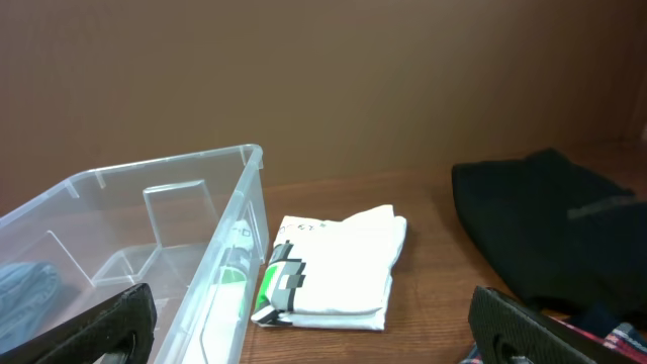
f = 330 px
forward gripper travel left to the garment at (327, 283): 18.3 centimeters
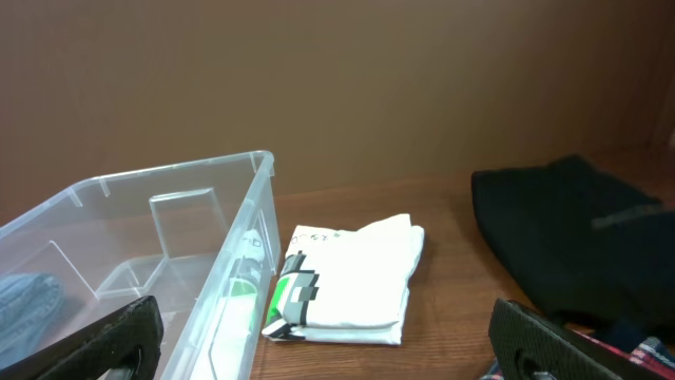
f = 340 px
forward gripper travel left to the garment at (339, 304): 17.3 centimeters
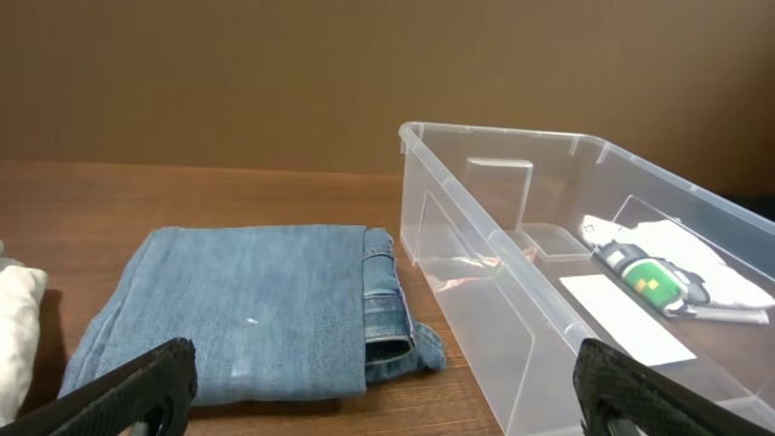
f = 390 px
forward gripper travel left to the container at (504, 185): 39.0 centimeters
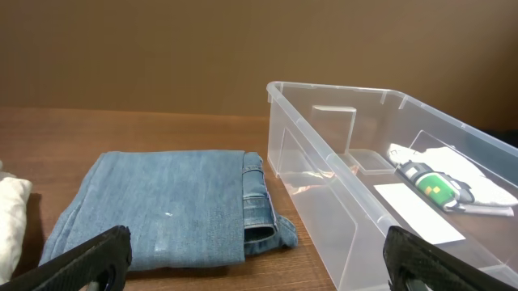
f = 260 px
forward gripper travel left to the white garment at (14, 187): 17.4 centimeters
